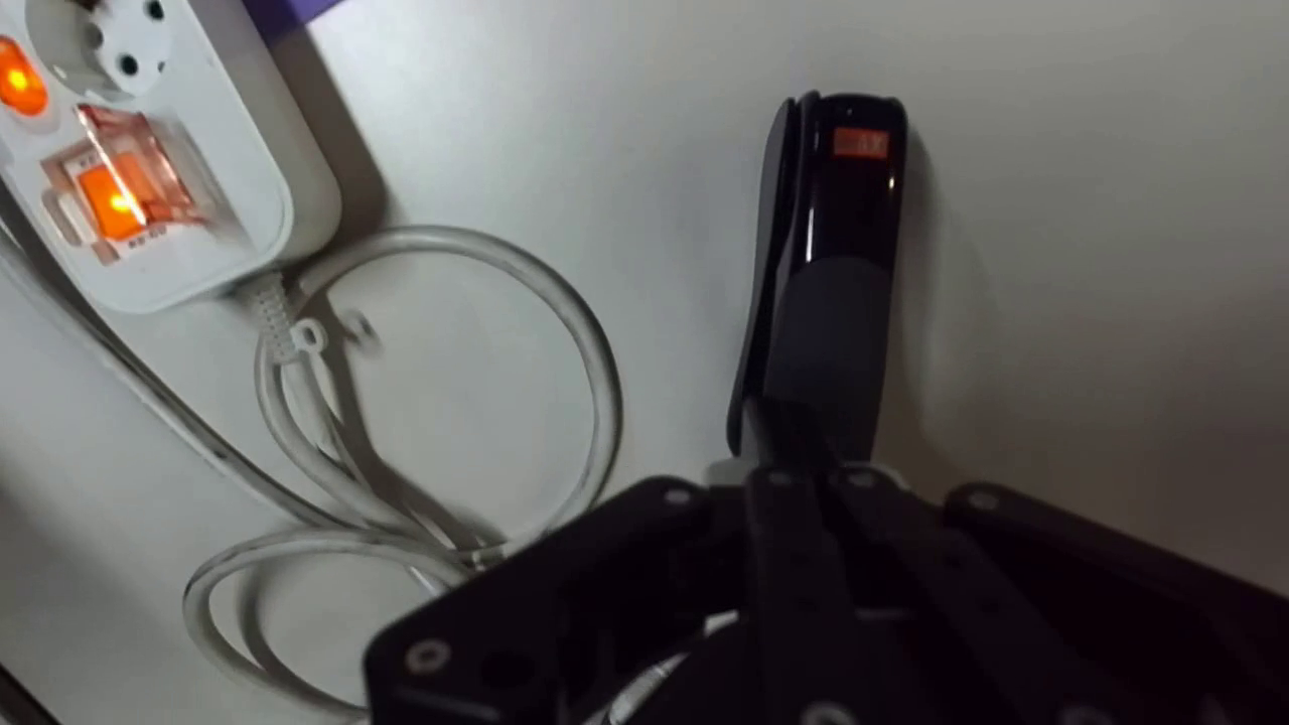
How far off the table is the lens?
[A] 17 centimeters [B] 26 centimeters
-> [B]
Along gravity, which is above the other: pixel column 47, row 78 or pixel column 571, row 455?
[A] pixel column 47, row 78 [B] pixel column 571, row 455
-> [A]
